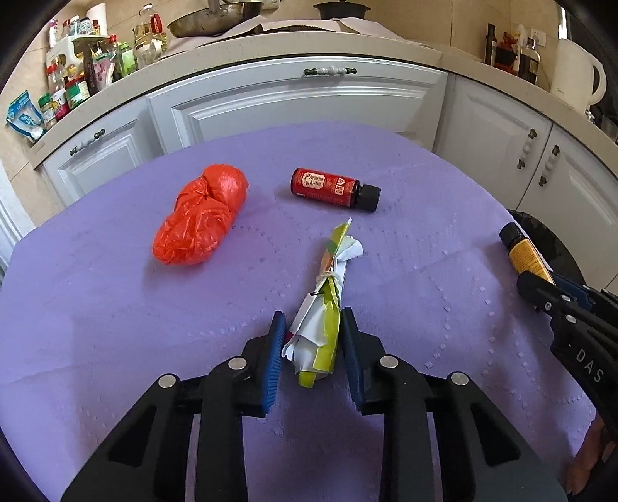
1. Which way across the photo must the red bottle at (x=333, y=189) be dragged so that it reaches the orange plastic bag at (x=207, y=206)? Answer right or left.
left
2. Is the red bottle at (x=333, y=189) narrow enough to fit between the fingers when they open to 51 millimetres?
yes
